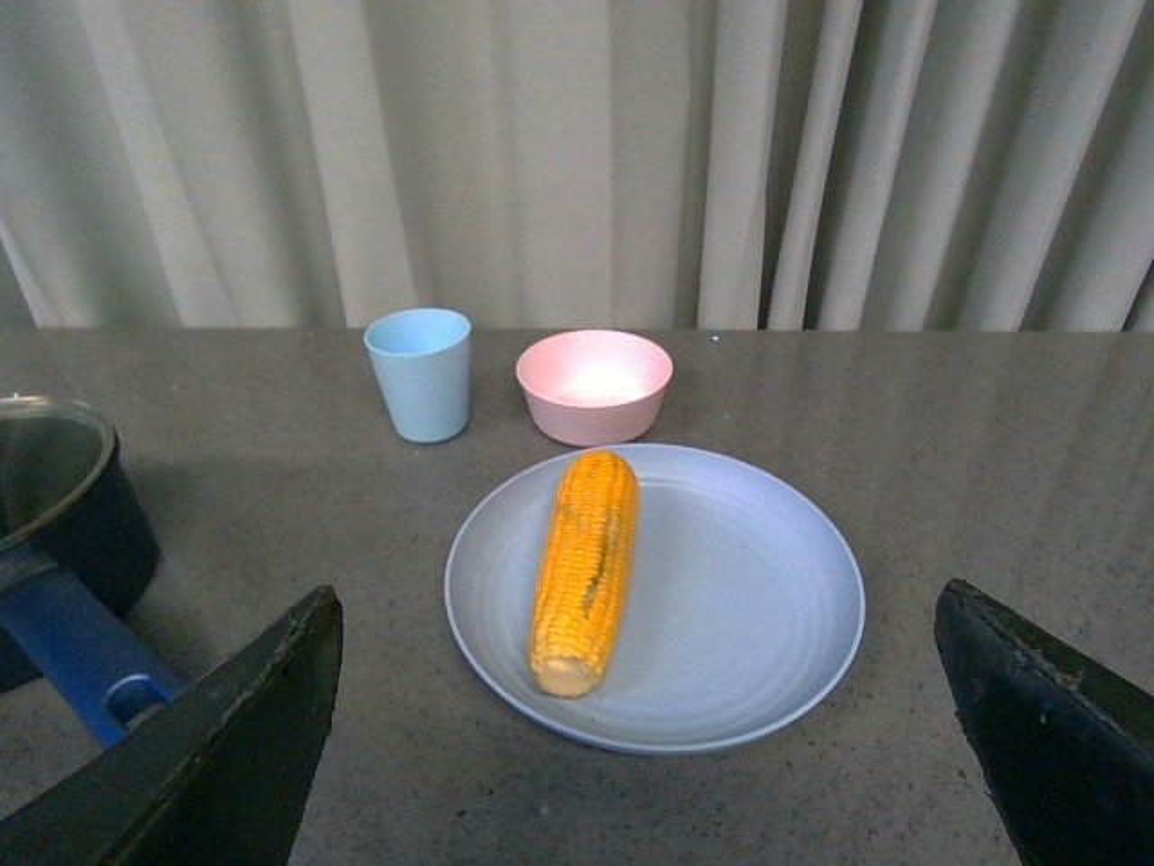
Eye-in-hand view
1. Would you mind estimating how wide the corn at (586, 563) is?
4.5 cm
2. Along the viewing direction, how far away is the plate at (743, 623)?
39.2 cm
